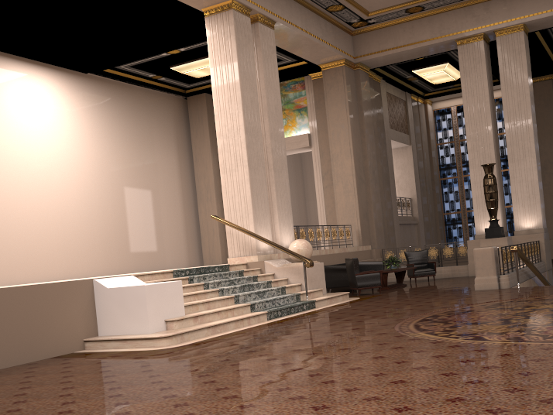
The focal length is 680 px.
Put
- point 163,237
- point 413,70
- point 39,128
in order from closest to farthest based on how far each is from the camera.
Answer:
point 39,128 → point 163,237 → point 413,70

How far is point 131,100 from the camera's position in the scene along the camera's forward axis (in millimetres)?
19969

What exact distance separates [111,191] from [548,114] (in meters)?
15.0

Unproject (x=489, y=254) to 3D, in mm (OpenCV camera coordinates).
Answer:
(4045, 891, 12849)

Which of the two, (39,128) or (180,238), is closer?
(39,128)

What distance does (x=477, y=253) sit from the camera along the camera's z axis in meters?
13.0

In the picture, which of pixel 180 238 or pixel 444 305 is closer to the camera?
pixel 444 305

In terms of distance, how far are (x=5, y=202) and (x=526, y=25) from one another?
13562 millimetres

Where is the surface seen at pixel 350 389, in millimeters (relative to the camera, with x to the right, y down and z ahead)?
(538, 1322, 4877)

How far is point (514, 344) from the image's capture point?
6145 millimetres

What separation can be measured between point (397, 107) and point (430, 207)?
4097mm

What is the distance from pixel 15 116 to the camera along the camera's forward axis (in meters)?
16.3

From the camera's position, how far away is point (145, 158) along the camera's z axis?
66.2 ft

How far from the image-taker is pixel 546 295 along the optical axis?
415 inches

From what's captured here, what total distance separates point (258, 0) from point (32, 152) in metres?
6.44

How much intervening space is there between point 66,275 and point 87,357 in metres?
8.91

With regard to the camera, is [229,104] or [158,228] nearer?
[229,104]

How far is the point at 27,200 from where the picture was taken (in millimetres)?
16231

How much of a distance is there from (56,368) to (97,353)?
1.08 meters

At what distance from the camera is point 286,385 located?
5283mm

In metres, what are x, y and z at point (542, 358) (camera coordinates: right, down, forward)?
(2.12, 1.20, 5.32)

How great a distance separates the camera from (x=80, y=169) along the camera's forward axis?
58.6ft

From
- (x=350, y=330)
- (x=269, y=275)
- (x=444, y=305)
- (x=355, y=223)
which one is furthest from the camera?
(x=355, y=223)
